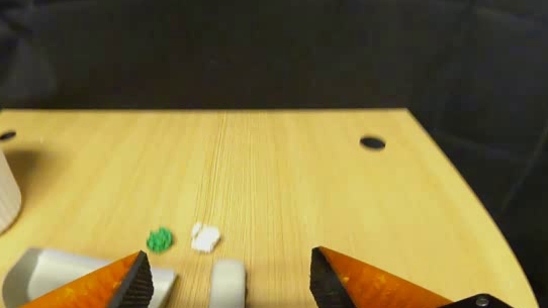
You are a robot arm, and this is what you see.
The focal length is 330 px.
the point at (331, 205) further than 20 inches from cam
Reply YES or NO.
NO.

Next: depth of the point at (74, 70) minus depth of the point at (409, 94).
-4.0 inches.

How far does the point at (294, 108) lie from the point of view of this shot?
23.6 inches.

